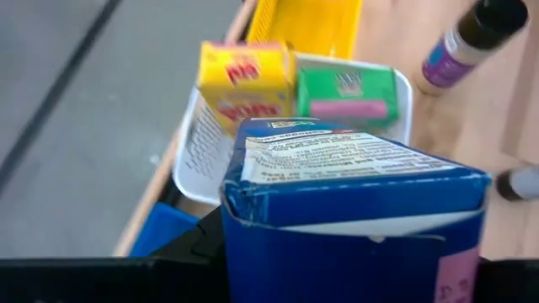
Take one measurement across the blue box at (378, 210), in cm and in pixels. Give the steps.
True span ≈ 4.7 cm
Endpoints: (221, 210), (484, 210)
Span in the image = 484 − 221 = 263 px
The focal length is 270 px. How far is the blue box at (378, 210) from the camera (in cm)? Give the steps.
Depth = focal length × true span / span in the image = 270 × 4.7 / 263 = 4.8 cm
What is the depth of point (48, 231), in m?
1.120
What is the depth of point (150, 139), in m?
1.192
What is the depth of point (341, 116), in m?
0.197
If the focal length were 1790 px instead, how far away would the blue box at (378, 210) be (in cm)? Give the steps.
Depth = focal length × true span / span in the image = 1790 × 4.7 / 263 = 32.0 cm
